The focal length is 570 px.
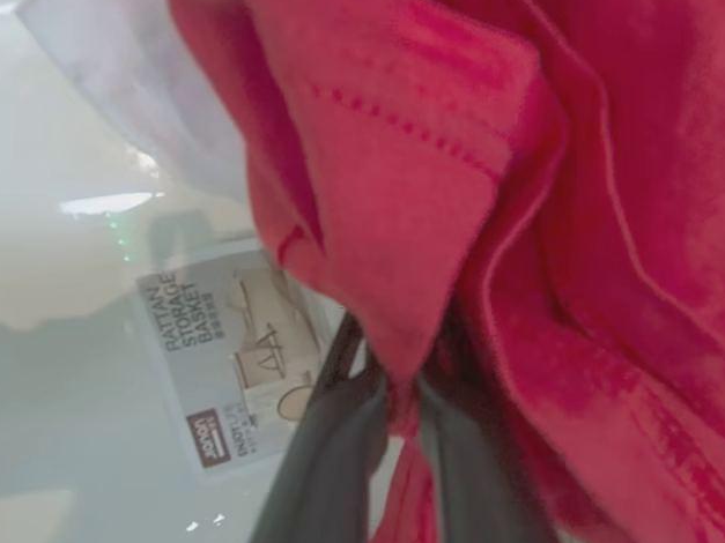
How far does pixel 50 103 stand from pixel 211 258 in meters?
0.049

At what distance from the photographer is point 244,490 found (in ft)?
0.549

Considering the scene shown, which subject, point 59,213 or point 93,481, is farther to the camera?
point 93,481

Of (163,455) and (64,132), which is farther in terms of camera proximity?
(163,455)

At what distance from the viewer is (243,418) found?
16.2 centimetres

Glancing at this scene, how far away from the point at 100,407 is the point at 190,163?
0.230 feet

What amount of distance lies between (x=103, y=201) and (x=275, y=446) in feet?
0.264

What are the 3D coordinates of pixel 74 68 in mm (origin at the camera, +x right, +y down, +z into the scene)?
(-61, -43, 124)

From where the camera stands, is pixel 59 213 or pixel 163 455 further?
pixel 163 455

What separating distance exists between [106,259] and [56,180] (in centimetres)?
2.1

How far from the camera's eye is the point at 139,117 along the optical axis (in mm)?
131

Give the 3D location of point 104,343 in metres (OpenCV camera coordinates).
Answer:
(-0.065, 0.018, 0.150)

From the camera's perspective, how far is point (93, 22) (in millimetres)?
122

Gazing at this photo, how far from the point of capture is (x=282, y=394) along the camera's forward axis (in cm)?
16.1

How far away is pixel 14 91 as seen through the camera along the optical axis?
128mm

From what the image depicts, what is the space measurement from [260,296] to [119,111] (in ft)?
0.181

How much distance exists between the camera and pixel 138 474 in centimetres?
16.1

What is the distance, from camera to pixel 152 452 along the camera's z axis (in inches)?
6.31

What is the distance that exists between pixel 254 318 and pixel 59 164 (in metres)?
0.058

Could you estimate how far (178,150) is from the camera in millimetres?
134

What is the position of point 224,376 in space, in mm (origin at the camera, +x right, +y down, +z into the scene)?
(-37, 28, 157)
